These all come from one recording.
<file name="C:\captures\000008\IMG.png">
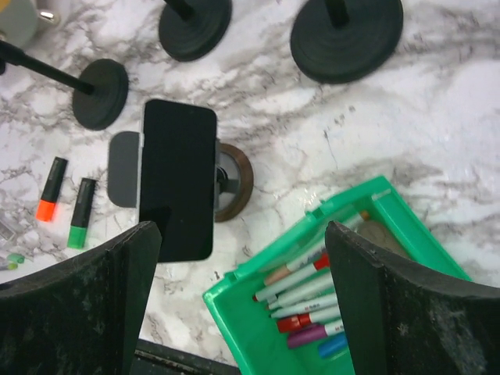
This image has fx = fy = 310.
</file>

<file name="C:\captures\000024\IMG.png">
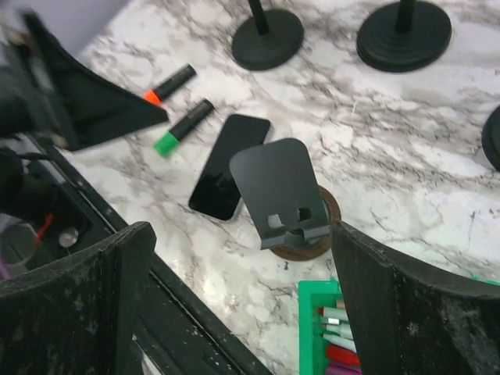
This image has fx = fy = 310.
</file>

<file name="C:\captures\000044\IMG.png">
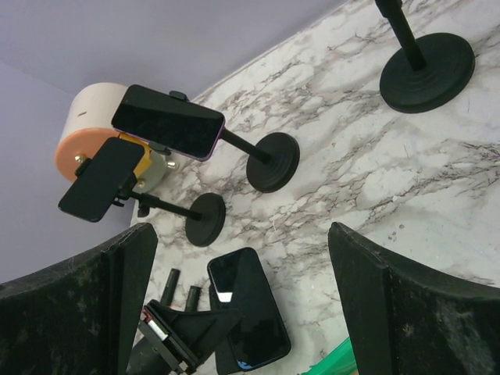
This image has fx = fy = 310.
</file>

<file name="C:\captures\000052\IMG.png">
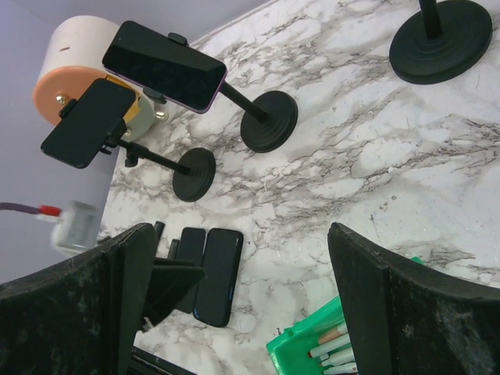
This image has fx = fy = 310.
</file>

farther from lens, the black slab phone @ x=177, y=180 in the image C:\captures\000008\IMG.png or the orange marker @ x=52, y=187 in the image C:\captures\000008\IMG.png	the orange marker
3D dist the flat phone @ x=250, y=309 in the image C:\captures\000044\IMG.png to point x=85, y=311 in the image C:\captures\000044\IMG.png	35.6 centimetres
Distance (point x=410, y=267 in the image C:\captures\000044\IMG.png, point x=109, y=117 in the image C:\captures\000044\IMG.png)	70.0 centimetres
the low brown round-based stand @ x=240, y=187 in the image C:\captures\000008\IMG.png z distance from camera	34.1 centimetres
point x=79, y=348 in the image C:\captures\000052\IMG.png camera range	8.3 centimetres
